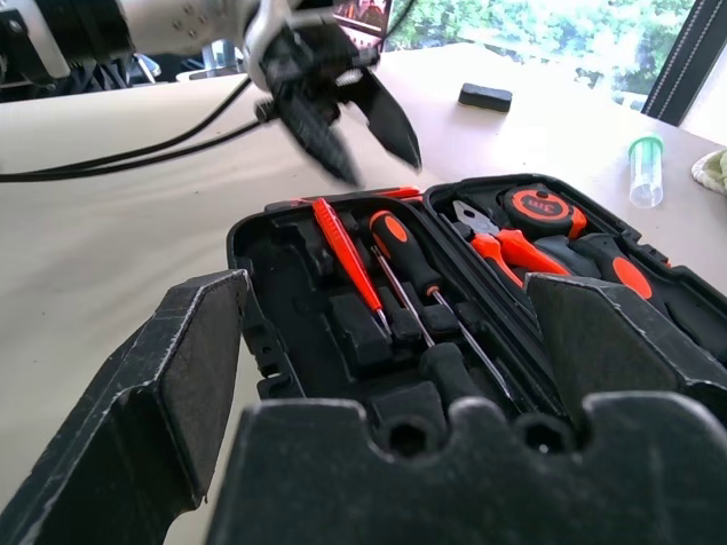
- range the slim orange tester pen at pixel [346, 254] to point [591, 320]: 0.216 meters.
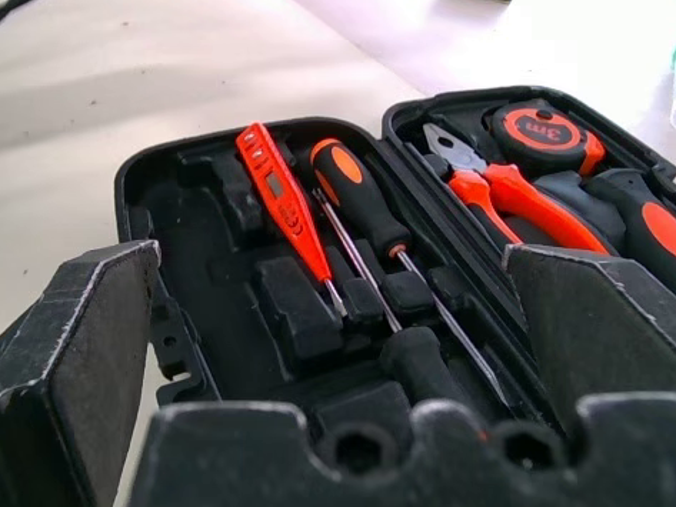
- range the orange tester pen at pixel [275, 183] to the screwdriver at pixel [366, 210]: 0.046 meters.
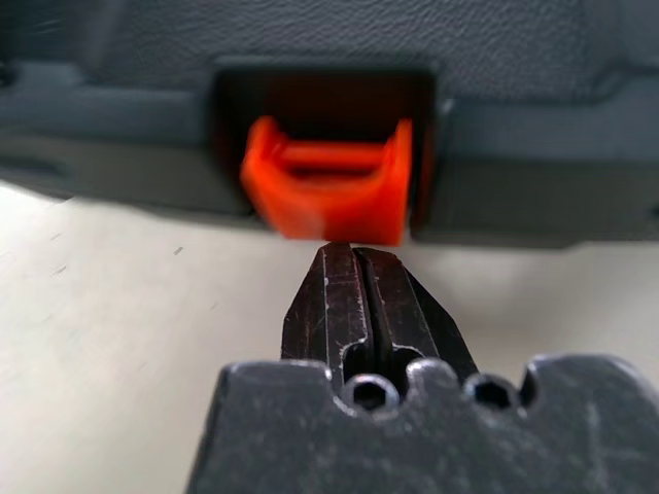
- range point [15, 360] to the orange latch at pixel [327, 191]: 0.112 meters.
